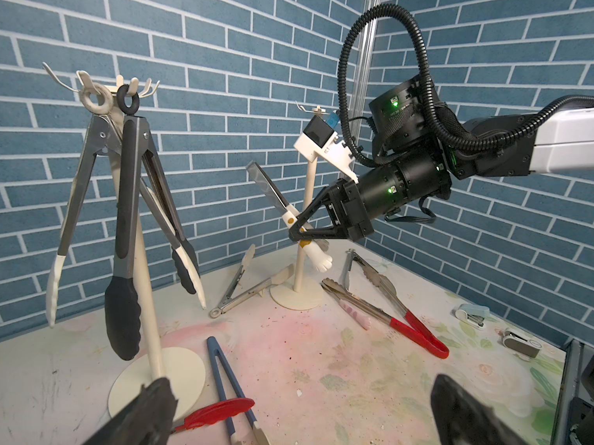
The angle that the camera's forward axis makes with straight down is 67 deg.
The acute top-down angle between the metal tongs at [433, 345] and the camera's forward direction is 52 deg.
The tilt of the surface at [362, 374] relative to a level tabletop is 0 deg.
